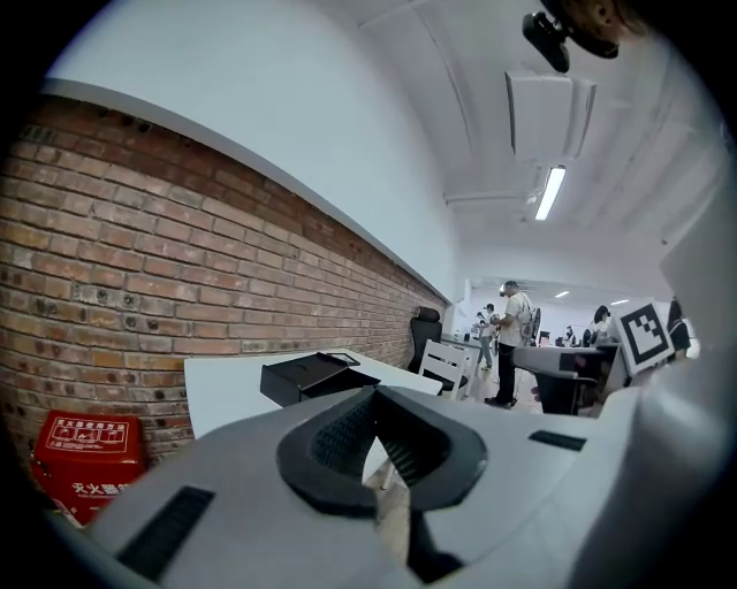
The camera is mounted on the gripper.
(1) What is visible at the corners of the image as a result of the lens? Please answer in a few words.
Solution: Dark, rounded vignetting
(2) What's nearer the camera in this picture, the box at (310,374) or point (477,207)?
Solution: The box at (310,374).
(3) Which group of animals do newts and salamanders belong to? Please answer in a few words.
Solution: They are amphibians.
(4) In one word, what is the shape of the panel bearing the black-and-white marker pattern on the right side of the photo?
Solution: Square
(5) What is the direct line distance between the box at (310,374) and point (477,207) in feet? Roughly is fine.
Solution: Roughly 12 ft.
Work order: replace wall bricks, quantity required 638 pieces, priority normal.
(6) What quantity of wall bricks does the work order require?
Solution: The work order requires 638 pieces.
(7) Which one is less deep in the scene, point (364,350) or point (488,192)?
Solution: Point (364,350).
(8) the depth at point (523,237) in feet? Roughly is fine.
Solution: Roughly 9 ft.
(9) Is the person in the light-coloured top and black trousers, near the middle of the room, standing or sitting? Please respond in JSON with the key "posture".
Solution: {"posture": "standing"}
